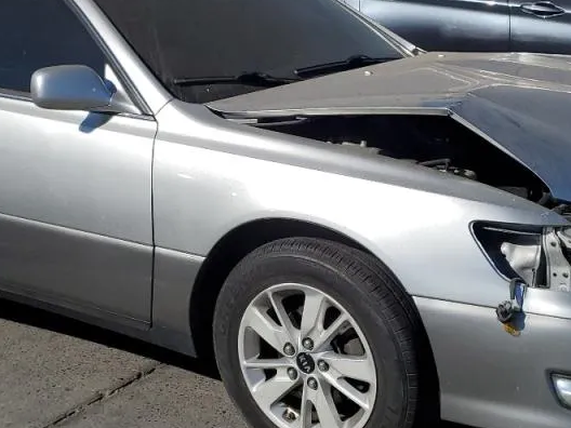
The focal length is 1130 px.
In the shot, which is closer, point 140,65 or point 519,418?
point 519,418

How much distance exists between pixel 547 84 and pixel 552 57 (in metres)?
0.80

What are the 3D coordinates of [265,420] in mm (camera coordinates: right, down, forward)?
(-64, 650, 3572)

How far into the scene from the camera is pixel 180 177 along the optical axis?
3.65 meters

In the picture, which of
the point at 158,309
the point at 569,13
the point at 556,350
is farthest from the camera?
the point at 569,13

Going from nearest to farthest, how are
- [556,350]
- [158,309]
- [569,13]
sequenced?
[556,350] → [158,309] → [569,13]

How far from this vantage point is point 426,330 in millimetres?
3209

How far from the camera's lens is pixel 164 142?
3704mm

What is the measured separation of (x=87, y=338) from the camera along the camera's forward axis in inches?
183

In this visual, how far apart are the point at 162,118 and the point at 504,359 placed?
4.57ft

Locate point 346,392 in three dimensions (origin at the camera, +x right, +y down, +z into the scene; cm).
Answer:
(18, 53, 337)

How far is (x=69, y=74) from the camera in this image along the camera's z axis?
146 inches

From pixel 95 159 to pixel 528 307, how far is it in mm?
1575

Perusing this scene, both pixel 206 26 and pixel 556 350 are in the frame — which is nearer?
pixel 556 350

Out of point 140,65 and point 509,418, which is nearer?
point 509,418

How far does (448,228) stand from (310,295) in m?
0.48

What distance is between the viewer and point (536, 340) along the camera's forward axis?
9.97 ft

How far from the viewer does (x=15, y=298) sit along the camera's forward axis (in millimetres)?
4255

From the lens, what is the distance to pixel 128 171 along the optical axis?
3764 millimetres

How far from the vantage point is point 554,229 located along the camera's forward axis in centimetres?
316

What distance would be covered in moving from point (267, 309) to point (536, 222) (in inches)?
34.6

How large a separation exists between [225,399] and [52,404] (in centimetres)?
62

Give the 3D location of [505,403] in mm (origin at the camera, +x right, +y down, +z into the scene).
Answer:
(604, 521, 3142)
